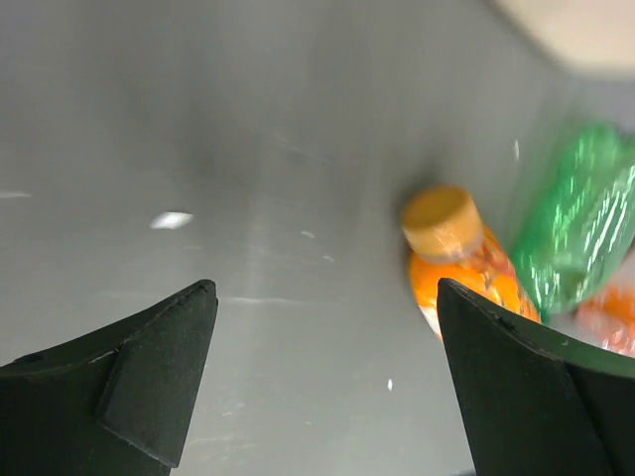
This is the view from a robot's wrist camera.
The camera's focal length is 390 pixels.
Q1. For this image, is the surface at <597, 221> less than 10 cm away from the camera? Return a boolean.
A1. False

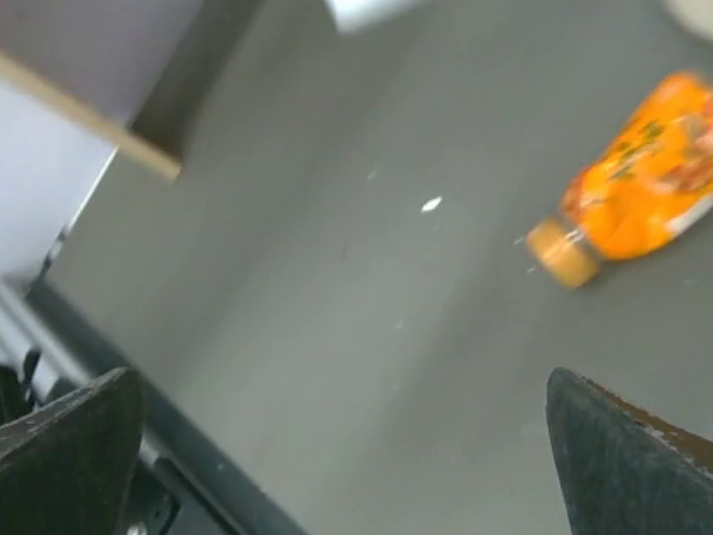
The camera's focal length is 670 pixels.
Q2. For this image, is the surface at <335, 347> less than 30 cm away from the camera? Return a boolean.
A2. False

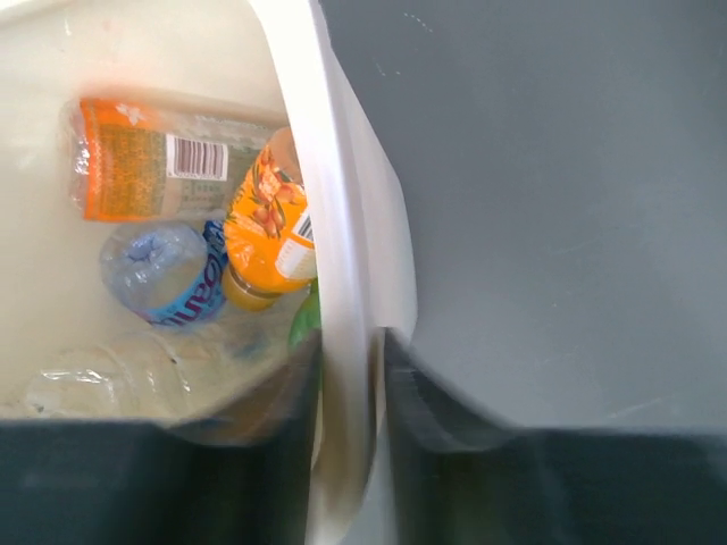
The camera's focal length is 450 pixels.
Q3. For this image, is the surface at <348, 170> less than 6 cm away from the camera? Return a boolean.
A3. False

